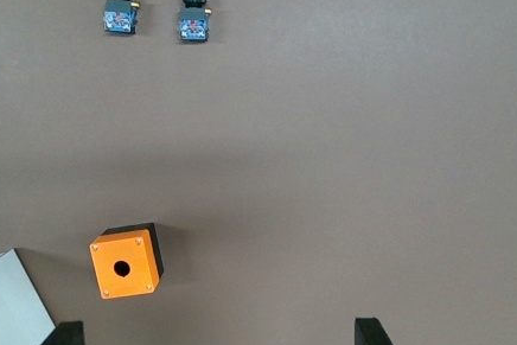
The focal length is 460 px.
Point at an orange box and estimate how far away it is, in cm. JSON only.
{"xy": [125, 253], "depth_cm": 60.0}
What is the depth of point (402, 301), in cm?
66.1
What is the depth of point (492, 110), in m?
0.608
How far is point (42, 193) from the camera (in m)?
0.651
